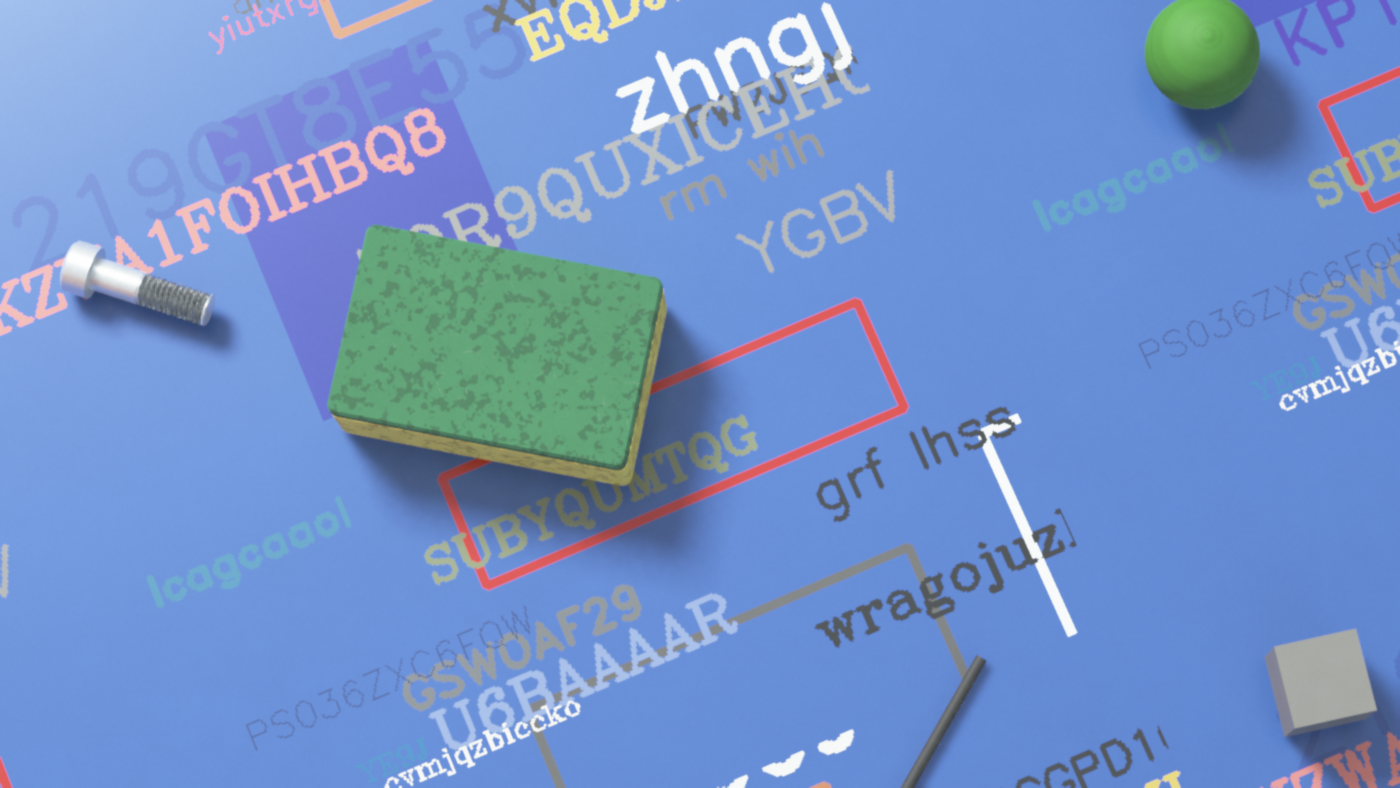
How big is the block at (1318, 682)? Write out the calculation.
True size ~ 3.1 cm
Opposite edges: (1274, 692), (1366, 672)
Size in the image = sqrt((1366 - 1274)**2 + (692 - 672)**2) = 94 px
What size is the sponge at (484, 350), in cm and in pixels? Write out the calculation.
True size ~ 10.6 cm
Opposite edges: (345, 324), (651, 383)
Size in the image = sqrt((651 - 345)**2 + (383 - 324)**2) = 312 px
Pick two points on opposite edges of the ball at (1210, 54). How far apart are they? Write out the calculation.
True size ~ 3.9 cm
Opposite edges: (1144, 54), (1259, 54)
Size in the image = 1259 - 1144 = 115 px
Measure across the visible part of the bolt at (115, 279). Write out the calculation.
True size ~ 5.4 cm
Opposite edges: (63, 262), (211, 312)
Size in the image = sqrt((211 - 63)**2 + (312 - 262)**2) = 156 px
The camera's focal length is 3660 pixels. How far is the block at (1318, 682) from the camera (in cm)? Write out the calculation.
Depth = focal length * true size / size in the image = 3660 * 3.1 / 94 = 120.7 cm
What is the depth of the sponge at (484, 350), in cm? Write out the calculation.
Depth = focal length * true size / size in the image = 3660 * 10.6 / 312 = 124.3 cm
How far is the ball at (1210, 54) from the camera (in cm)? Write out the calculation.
Depth = focal length * true size / size in the image = 3660 * 3.9 / 115 = 124.1 cm
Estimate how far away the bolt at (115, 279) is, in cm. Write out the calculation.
Depth = focal length * true size / size in the image = 3660 * 5.4 / 156 = 126.7 cm
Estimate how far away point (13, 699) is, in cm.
126.1
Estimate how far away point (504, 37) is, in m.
1.30
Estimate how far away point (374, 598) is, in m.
1.26
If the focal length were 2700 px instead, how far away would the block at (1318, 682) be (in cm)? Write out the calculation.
Depth = focal length * true size / size in the image = 2700 * 3.1 / 94 = 89.0 cm
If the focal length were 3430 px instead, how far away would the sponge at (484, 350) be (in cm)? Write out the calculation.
Depth = focal length * true size / size in the image = 3430 * 10.6 / 312 = 116.5 cm
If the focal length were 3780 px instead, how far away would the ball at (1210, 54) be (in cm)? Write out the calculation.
Depth = focal length * true size / size in the image = 3780 * 3.9 / 115 = 128.2 cm
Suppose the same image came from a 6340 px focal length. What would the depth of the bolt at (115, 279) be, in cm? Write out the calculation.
Depth = focal length * true size / size in the image = 6340 * 5.4 / 156 = 219.5 cm
